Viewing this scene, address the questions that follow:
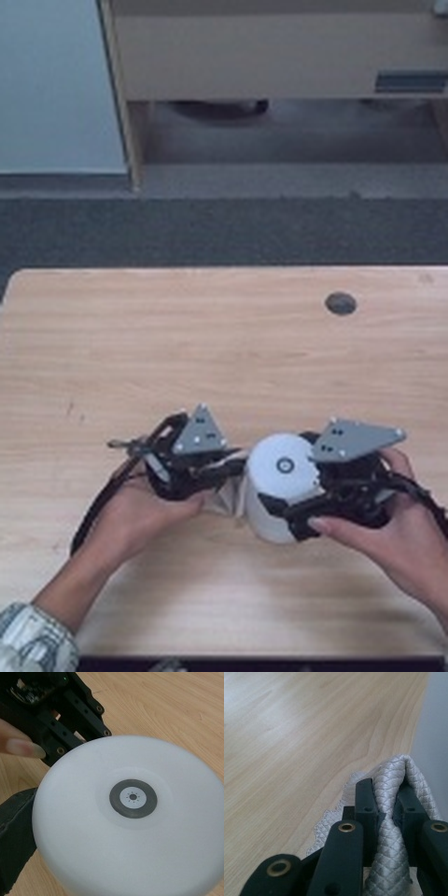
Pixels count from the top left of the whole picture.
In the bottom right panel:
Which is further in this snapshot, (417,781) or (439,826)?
(417,781)

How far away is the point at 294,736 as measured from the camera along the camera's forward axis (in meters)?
0.21

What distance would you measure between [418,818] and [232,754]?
0.630 feet

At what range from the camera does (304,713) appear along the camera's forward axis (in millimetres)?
232

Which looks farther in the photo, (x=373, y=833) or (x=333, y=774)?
(x=333, y=774)

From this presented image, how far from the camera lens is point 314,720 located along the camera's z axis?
224 mm

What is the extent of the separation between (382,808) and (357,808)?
0.01 metres

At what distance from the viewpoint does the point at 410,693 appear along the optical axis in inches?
9.21

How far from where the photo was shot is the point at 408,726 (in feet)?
0.67

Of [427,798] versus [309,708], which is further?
[309,708]

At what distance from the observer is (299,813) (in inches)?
6.41

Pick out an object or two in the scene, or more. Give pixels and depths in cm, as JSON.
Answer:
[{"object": "grey cloth", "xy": [393, 828], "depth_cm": 8.3}]

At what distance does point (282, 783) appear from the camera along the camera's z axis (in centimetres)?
18.1

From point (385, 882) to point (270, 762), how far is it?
6.20 inches

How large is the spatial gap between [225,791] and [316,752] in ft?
0.28

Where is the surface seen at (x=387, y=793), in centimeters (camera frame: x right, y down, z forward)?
(2.4, 0.5, 9.2)

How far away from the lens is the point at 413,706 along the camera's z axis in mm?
220

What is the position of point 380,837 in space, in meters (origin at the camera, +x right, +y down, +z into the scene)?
(0.018, 0.022, 0.082)
